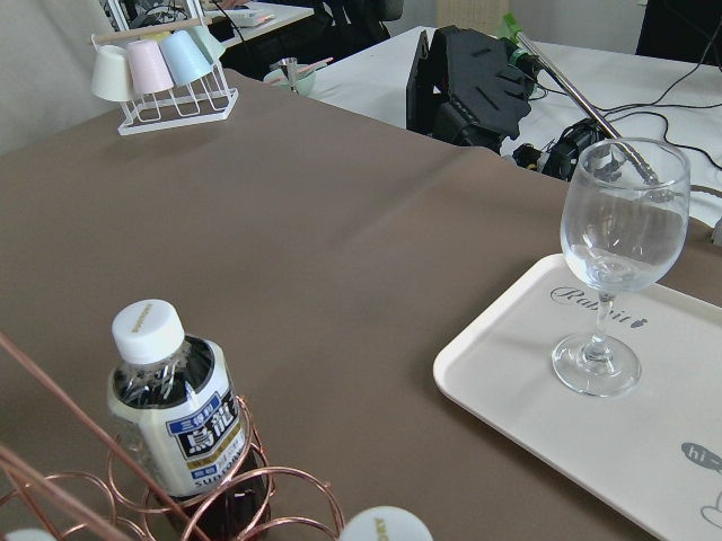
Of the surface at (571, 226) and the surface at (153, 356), the surface at (571, 226) is lower.
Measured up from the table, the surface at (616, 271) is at 13.4cm.
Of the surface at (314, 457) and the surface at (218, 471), the surface at (218, 471) is higher.
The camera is 37.8cm above the table.
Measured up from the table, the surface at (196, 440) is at 16.1cm.
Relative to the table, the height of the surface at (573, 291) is 0.0cm.
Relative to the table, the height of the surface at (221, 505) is 9.5cm.
